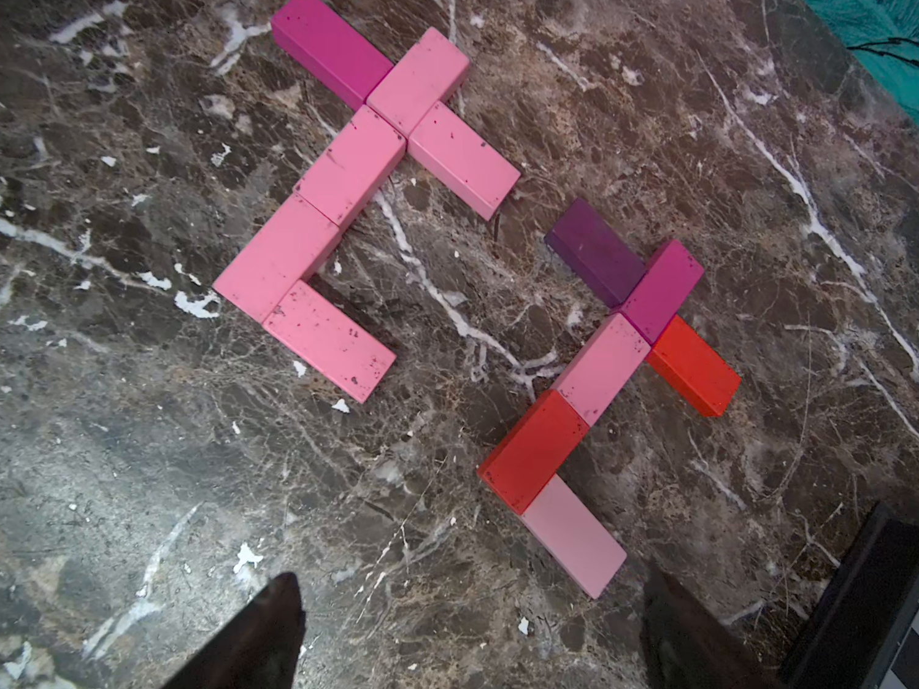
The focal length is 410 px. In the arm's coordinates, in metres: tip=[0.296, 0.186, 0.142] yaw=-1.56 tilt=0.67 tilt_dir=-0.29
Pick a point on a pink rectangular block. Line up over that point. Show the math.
Pink rectangular block: at (583, 546)
Spot straight below the gripper: (416, 502)
Offset right in the image ≈ 0.090 m
Offset up in the image ≈ -0.022 m
Image right, in the arm's axes = (cos(yaw), sin(yaw)) = (cos(-1.56), sin(-1.56)) = (0.011, -1.000)
Image up, in the arm's axes = (-sin(yaw), cos(yaw)) = (1.000, 0.011)
Move = offset right * image right + offset up * image up = 0.090 * (0.011, -1.000) + (-0.022) * (1.000, 0.011) = (-0.021, -0.090) m
Target = tip + move = (0.296, 0.186) + (-0.021, -0.090) = (0.275, 0.096) m
Distance to move = sqrt((-0.021)^2 + (-0.090)^2) = 0.092 m
Lined up before moving (within 0.02 m)? 0.092 >= 0.02, so no
